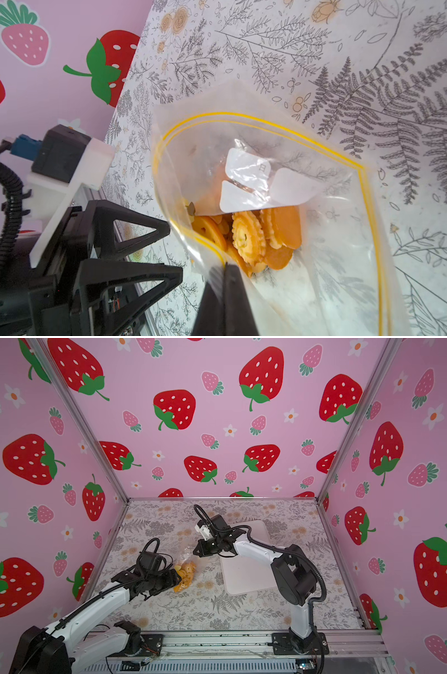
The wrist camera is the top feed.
The z-distance from the camera to the ziploc bag at pixel (337, 269) is 182 millimeters.
The scene depth at the surface at (74, 35) is 418 millimeters.
Of the surface at (8, 119) and the surface at (373, 191), the lower depth value goes to the surface at (373, 191).
Of the surface at (393, 183) and the surface at (159, 46), the one nearer the lens is the surface at (393, 183).
